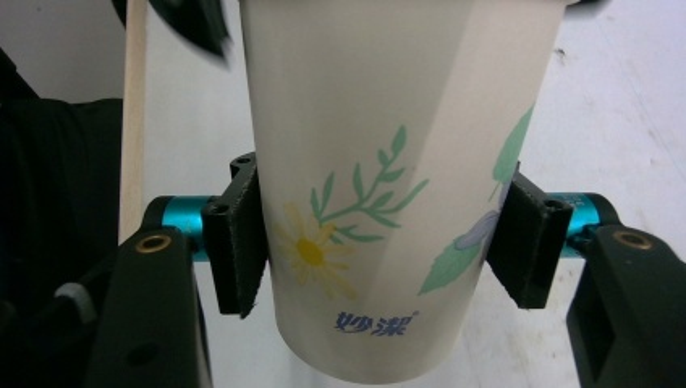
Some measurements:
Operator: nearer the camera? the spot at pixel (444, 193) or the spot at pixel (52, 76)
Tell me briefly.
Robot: That's the spot at pixel (444, 193).
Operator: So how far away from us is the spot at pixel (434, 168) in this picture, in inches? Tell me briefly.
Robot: The depth is 2.4 inches.
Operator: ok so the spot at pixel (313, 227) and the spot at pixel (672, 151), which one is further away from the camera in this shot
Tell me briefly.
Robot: Farther: the spot at pixel (672, 151)
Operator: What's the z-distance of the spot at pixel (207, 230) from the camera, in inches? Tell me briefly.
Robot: 2.9 inches.
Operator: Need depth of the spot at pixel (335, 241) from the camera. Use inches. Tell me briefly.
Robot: Looks like 2.8 inches.
